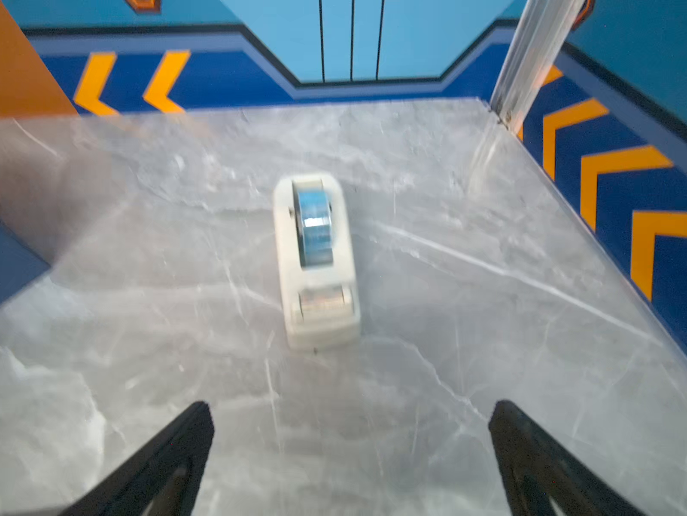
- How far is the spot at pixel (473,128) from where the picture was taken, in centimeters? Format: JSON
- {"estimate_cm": 35.7}
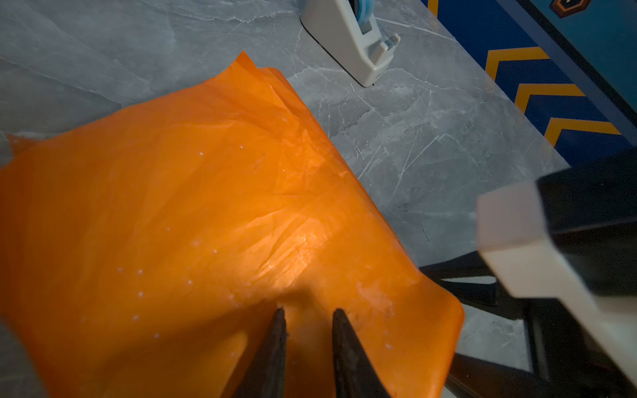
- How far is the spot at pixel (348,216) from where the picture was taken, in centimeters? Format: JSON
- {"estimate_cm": 12.2}
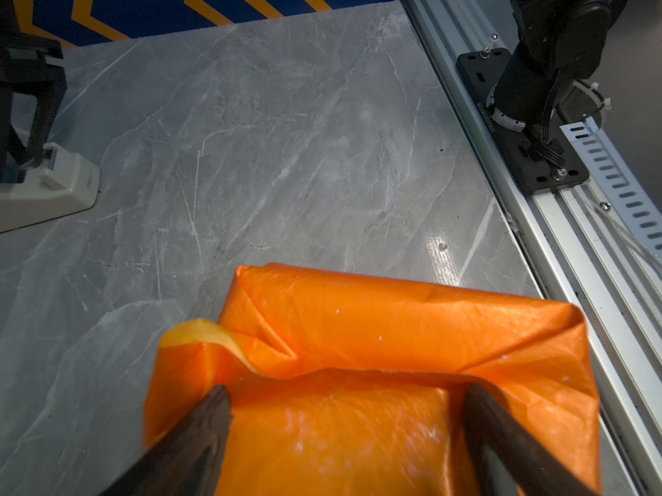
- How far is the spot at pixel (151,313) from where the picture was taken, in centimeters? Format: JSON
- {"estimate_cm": 25.0}
